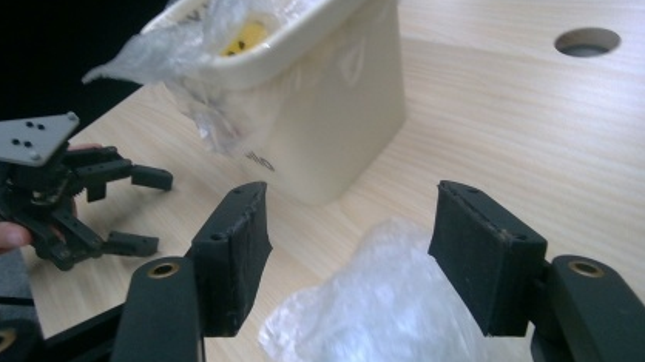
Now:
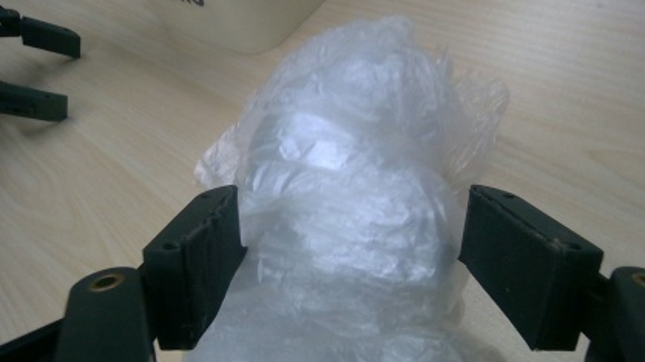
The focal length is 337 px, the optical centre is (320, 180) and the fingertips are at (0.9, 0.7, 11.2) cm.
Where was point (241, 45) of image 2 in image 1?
[305, 199]
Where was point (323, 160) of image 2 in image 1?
out of view
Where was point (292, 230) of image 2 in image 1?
out of view
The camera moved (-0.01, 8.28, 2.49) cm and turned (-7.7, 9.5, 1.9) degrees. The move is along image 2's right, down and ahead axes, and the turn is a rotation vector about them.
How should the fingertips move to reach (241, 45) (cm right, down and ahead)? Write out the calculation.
In image 1: (305, 199)
Lens distortion: small
Without the rotation = (305, 199) rotated by (7.7, -9.5, -1.9) degrees = (248, 155)
Parallax in y = 155 - 45 = 110 px
Pixels from centre = 155 - 180 = -25 px
Depth = (focal length × move down - pixels from centre × move ahead) / parallax = (337 × 8.28 - (-25) × 2.49) / 110 = (2790.36 - (-62.25)) / 110 = 2852.61 / 110 = 25.9 cm
Right of the camera = (x - centre x) × depth / focal length = (241 - 320) × 25.9 / 337 = -6.1 cm
Down from the camera = (y - centre y) × depth / focal length = (45 - 180) × 25.9 / 337 = -10.4 cm
From the fingertips = (right, down, depth) - fingertips = (-6.1, -10.4, 25.9) - (0.9, 0.7, 11.2) = (-7.0, -11.1, 14.7) cm
Between the fingers? no
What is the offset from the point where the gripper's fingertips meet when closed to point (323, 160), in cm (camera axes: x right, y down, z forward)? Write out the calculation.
In image 1: out of view, so can't triangulate
Depth by eye ≈ 10.4 cm
Right of the camera = (x - centre x) × depth / focal length = (323 - 320) × 10.4 / 337 = 0.1 cm
Down from the camera = (y - centre y) × depth / focal length = (160 - 180) × 10.4 / 337 = -0.6 cm
From the fingertips = (right, down, depth) - fingertips = (0.1, -0.6, 10.4) - (0.9, 0.7, 11.2) = (-0.8, -1.3, -0.8) cm
Between the fingers? maybe
